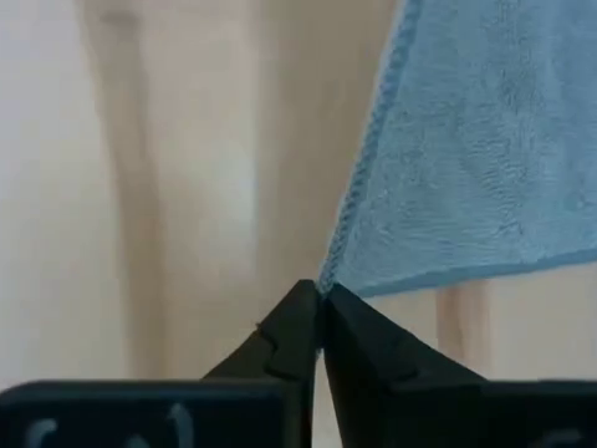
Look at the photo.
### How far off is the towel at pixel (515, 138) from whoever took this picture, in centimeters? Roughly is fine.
15 cm

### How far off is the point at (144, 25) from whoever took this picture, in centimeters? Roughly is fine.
12 cm

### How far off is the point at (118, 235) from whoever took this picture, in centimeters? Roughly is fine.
12 cm

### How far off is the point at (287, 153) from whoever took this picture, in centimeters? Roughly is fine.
14 cm

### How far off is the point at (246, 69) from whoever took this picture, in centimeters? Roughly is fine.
13 cm

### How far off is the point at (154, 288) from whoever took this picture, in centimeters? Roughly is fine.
13 cm

